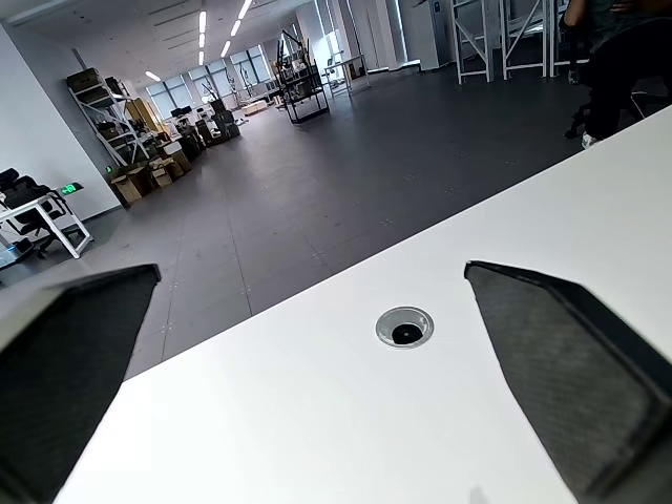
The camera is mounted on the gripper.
the spot at (442,289) distance to camera - 0.39 metres
the spot at (633,166) distance to camera - 0.49 metres
the spot at (413,403) distance to camera - 0.28 metres
the spot at (506,317) distance to camera - 0.08 metres
the spot at (539,192) distance to camera - 0.51 metres
the spot at (145,296) distance to camera - 0.09 metres
Euclidean the spot at (442,289)–the spot at (633,166) - 0.39 metres
